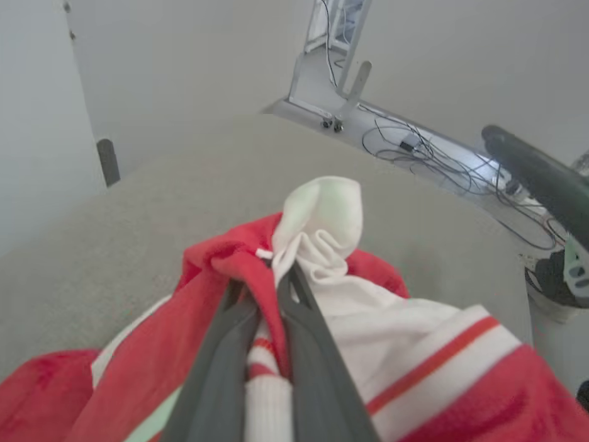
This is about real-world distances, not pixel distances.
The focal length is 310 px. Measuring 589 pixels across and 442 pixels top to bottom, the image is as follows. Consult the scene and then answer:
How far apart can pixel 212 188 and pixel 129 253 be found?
0.144 meters

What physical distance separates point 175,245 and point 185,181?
4.67 inches

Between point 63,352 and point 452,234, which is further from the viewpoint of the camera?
point 452,234

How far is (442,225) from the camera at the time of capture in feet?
1.632

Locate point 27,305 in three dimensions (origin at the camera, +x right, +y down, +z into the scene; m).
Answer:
(-0.228, 0.072, 0.246)

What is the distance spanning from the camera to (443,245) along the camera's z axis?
0.456m

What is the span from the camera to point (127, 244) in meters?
0.315

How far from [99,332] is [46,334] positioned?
0.041m

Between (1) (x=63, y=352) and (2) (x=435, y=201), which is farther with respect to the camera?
(2) (x=435, y=201)

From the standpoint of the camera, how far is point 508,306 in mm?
397

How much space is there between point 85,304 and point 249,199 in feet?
0.727

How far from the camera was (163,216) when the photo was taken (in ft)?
1.163

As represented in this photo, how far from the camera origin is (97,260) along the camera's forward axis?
29.3 cm

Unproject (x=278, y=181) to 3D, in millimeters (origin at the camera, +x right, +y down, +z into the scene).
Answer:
(-25, -60, 462)

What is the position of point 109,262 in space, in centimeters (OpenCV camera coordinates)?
(-18.2, 4.1, 29.4)

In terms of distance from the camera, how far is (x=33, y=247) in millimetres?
289

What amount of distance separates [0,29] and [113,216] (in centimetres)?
22.1

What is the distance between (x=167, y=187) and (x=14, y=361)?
0.238m

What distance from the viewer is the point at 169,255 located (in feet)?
1.029

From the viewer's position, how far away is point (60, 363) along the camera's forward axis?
0.201 metres
